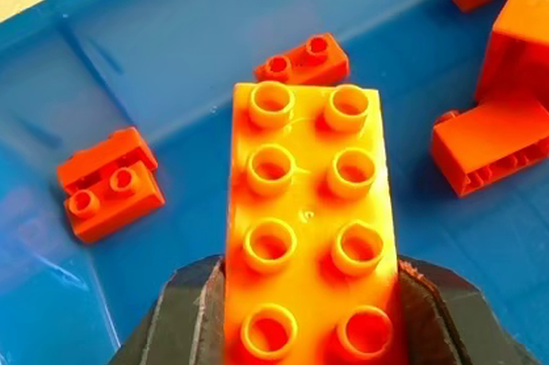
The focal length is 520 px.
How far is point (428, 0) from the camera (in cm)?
20.3
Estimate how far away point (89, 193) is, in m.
0.181
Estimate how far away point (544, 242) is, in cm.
15.8
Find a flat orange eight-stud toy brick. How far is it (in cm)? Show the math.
Pixel: (313, 233)
Opposite edges: (227, 238), (394, 238)
Size in pixels = 394 - 227 = 167 px
Physical size: about 3.0 cm
Distance from the camera = focal length * physical size / size in pixels = 520 * 3.0 / 167 = 9.3 cm
